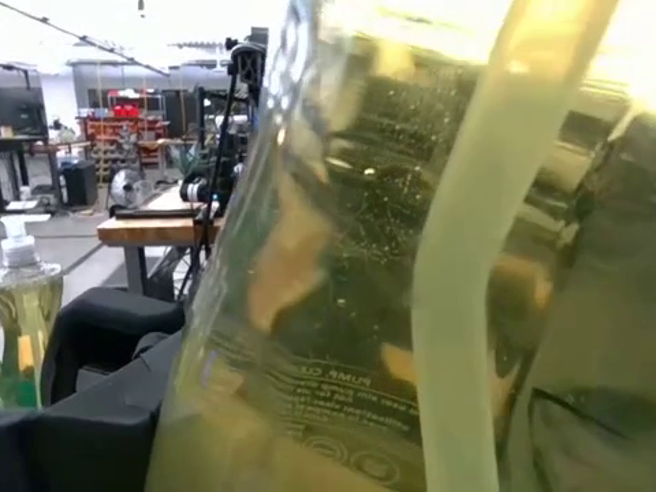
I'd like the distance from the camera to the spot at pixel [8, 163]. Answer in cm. 407.1
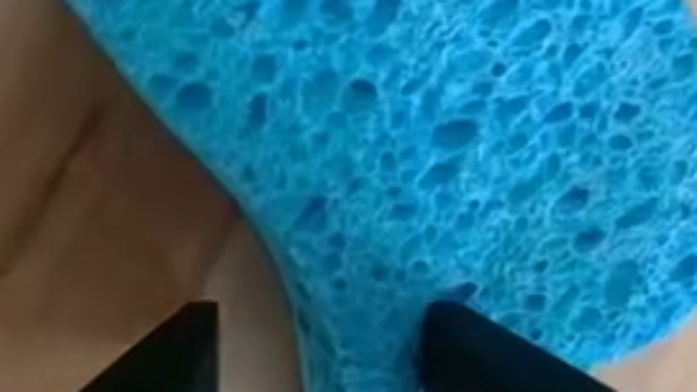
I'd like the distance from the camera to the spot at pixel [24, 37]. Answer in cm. 9.6
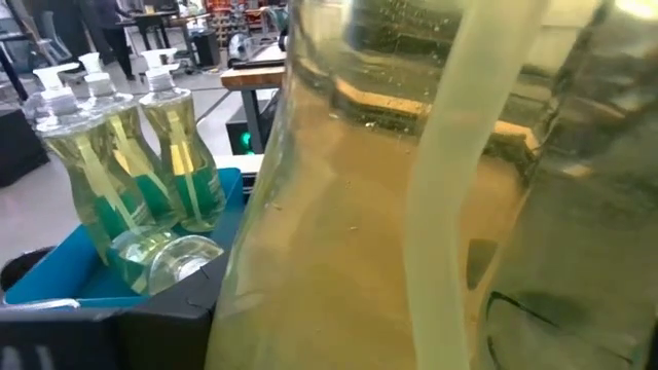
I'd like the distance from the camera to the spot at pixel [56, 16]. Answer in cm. 345.4
